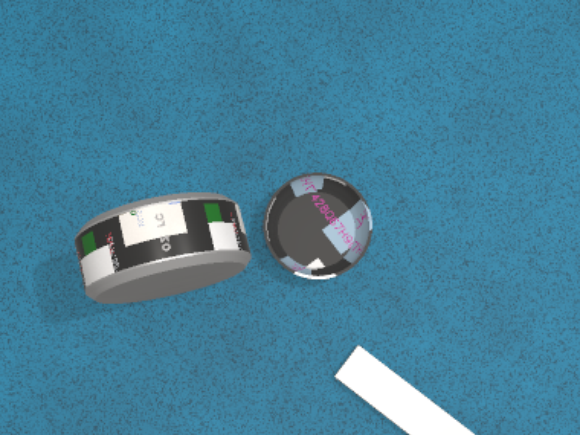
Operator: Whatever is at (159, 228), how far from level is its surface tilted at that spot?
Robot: 5 deg
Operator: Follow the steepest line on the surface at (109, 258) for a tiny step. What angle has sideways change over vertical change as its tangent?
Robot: 58 deg
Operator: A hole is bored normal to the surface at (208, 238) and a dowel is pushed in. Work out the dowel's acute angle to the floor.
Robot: 55 deg
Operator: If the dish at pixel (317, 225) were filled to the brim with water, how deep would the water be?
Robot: 0.01 m
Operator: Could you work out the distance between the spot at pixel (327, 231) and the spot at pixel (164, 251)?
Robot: 0.12 m
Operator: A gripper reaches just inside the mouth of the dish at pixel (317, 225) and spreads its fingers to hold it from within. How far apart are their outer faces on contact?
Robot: 0.06 m
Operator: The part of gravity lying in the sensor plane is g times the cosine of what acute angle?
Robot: 77 deg
